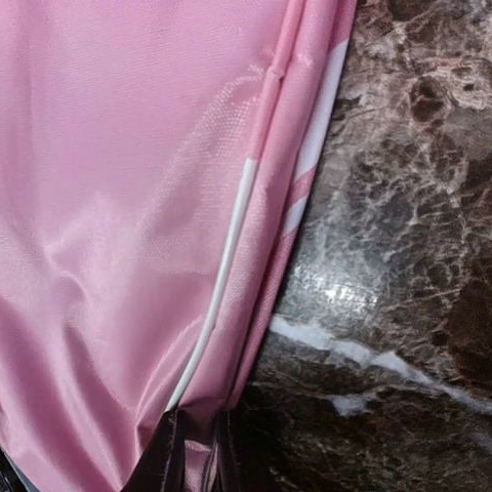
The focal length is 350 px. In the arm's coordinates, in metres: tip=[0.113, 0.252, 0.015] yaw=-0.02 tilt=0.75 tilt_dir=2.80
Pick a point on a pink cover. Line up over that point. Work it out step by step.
Pink cover: at (93, 128)
Going straight down, the gripper lands at: (215, 414)
Gap right in the image ≈ -0.033 m
Gap up in the image ≈ 0.083 m
Image right, in the arm's axes = (cos(yaw), sin(yaw)) = (cos(-0.02), sin(-0.02)) = (1.000, -0.020)
Image up, in the arm's axes = (-sin(yaw), cos(yaw)) = (0.020, 1.000)
Move = gap right * image right + gap up * image up = -0.033 * (1.000, -0.020) + 0.083 * (0.020, 1.000) = (-0.031, 0.084) m
Target = tip + move = (0.113, 0.252) + (-0.031, 0.084) = (0.082, 0.336) m
Distance to move = sqrt((-0.031)^2 + 0.084^2) = 0.090 m
Lined up before moving (within 0.02 m)? 0.090 >= 0.02, so no
